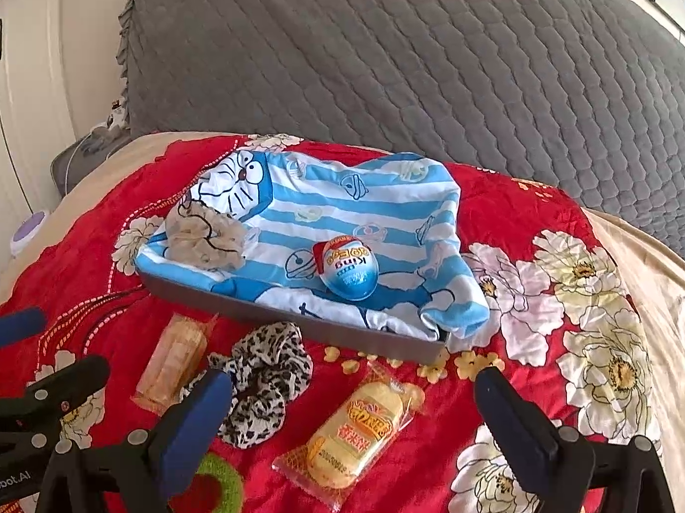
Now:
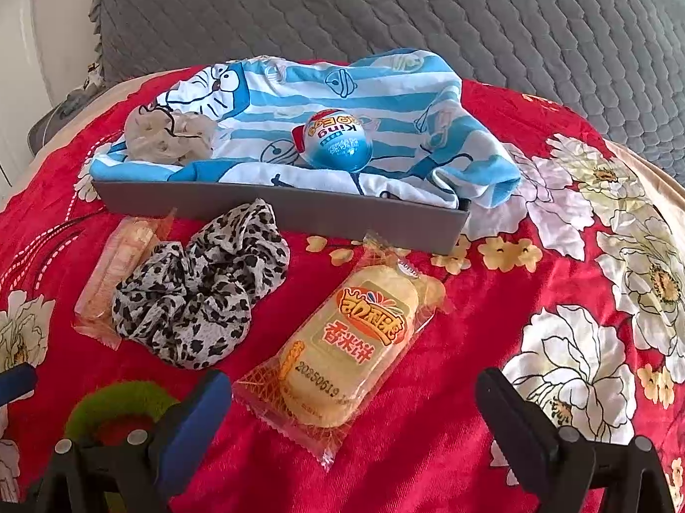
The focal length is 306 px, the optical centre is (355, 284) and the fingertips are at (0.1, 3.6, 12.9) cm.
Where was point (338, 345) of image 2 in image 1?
[347, 440]
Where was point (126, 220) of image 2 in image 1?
[176, 318]
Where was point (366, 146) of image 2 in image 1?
[373, 274]
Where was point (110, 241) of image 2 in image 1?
[164, 335]
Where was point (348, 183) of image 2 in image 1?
[358, 318]
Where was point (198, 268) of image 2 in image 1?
[245, 375]
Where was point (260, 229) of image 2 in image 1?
[291, 347]
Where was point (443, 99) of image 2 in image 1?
[440, 220]
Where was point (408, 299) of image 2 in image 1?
[395, 409]
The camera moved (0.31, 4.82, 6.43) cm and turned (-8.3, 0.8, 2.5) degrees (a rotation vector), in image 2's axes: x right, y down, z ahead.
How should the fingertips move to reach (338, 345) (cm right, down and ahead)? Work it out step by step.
In image 1: (347, 440)
Lens distortion: too large to triangulate
Estimated depth ~ 12.5 cm
Right of the camera = (x - centre x) * depth / focal length = (338 - 355) * 12.5 / 306 = -0.7 cm
Down from the camera = (y - centre y) * depth / focal length = (345 - 284) * 12.5 / 306 = 2.5 cm
Offset = (right, down, depth) - fingertips = (-0.7, 2.5, 12.5) - (0.1, 3.6, 12.9) = (-0.8, -1.1, -0.4) cm
Between the fingers? maybe
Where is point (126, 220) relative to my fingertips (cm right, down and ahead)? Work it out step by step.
In image 1: (176, 318)
Lens distortion: too large to triangulate
Estimated depth ~ 16.6 cm
Right of the camera ~ -16.0 cm
Down from the camera ~ -4.4 cm
Offset = (right, down, depth) - fingertips = (-16.0, -4.4, 16.6) - (0.1, 3.6, 12.9) = (-16.1, -8.0, 3.7) cm
Between the fingers? no
